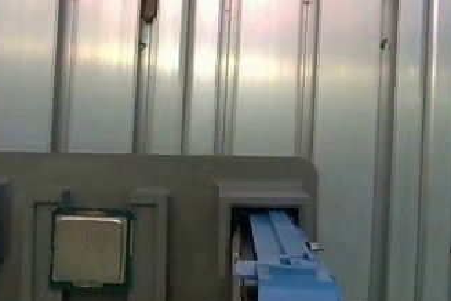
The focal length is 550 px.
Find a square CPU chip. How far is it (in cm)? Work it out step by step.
Position in the image: (91, 239)
Endpoints: (89, 288), (92, 210)
Span in the image = sqrt((92 - 89)^2 + (288 - 210)^2) = 78 px
True span ≈ 3.5 cm
Depth = focal length * true span / span in the image = 550 * 3.5 / 78 = 24.7 cm
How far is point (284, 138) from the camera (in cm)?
27.0
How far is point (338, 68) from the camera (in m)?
0.27
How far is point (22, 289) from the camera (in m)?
0.25
